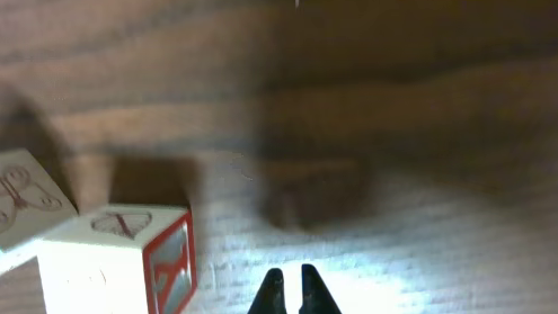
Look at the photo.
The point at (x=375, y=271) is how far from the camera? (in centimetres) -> Depth: 11.1 cm.
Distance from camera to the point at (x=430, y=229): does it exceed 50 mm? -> yep
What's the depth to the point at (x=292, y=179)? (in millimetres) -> Roughly 110 mm.
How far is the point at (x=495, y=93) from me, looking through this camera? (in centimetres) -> 9.6 cm from the camera.
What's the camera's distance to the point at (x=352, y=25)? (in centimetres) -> That's 9.9 cm.
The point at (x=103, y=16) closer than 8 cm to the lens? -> nope
